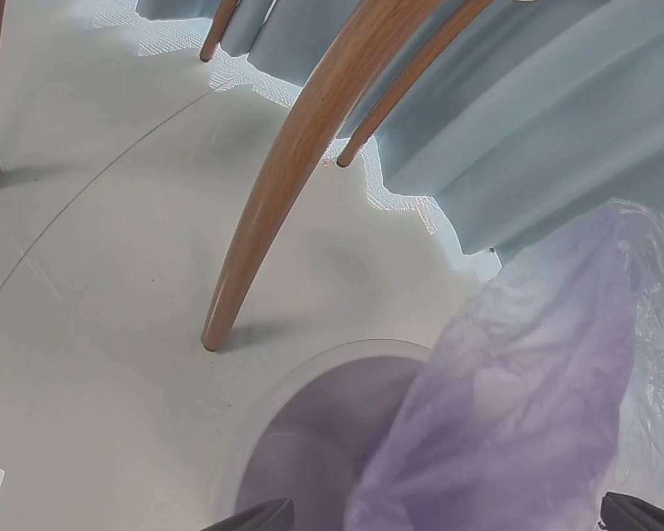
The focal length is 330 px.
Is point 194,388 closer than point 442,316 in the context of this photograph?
Yes

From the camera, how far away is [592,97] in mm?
427

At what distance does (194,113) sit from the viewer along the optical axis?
0.55m

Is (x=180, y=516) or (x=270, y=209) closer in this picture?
(x=270, y=209)

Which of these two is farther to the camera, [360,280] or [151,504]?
[360,280]

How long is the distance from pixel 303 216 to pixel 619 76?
0.57m

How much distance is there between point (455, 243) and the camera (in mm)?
714

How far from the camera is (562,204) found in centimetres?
59.3

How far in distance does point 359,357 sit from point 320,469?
255 millimetres

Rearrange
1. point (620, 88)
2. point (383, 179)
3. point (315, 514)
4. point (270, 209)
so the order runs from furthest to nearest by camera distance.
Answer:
point (383, 179) > point (620, 88) > point (315, 514) > point (270, 209)

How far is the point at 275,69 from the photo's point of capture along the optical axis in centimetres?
63.8

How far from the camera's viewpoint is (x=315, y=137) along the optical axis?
17.7cm

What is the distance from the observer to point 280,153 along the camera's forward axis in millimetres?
189

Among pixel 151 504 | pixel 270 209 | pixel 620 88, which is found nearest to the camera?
pixel 270 209

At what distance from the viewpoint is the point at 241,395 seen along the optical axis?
371 mm

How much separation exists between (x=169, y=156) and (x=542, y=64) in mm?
549

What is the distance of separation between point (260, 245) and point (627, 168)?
68.0 cm

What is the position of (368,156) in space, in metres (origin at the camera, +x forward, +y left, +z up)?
(0.704, -0.069, 0.232)

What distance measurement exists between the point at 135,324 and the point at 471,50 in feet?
2.08

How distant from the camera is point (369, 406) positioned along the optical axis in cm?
27.5

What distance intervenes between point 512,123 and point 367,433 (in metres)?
0.56

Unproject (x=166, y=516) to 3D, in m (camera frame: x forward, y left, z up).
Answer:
(0.270, 0.188, -0.234)

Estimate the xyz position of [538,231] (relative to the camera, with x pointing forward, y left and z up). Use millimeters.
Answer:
(651, -453, 97)
